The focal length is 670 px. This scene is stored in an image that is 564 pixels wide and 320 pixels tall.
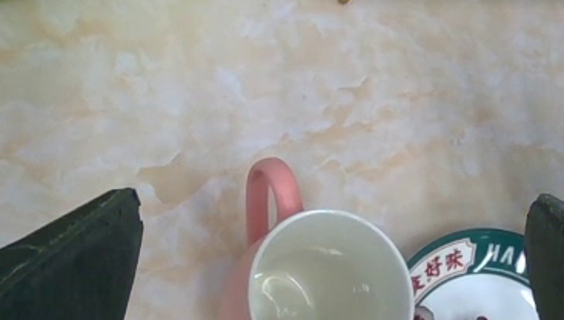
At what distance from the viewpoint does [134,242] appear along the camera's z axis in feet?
0.50

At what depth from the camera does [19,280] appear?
98 mm

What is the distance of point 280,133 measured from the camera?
0.44 meters

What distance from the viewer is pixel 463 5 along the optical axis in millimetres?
525

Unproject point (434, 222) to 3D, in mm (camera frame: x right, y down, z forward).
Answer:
(106, 43, 456)

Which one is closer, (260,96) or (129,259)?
(129,259)

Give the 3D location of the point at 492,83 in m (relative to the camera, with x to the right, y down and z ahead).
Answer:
(0.166, -0.060, 0.510)

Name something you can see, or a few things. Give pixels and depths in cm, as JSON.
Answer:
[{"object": "mug", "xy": [328, 297], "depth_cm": 37.7}]

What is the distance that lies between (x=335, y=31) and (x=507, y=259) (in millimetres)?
200

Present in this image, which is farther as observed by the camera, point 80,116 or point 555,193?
point 555,193

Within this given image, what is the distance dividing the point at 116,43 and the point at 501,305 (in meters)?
0.31

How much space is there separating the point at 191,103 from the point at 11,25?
0.378ft

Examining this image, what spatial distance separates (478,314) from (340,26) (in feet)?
0.73

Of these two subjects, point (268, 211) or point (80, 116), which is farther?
point (80, 116)

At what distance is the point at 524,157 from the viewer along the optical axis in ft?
1.64

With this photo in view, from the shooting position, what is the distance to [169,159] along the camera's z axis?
0.41m

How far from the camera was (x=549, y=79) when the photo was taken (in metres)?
0.53

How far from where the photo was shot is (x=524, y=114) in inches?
20.16
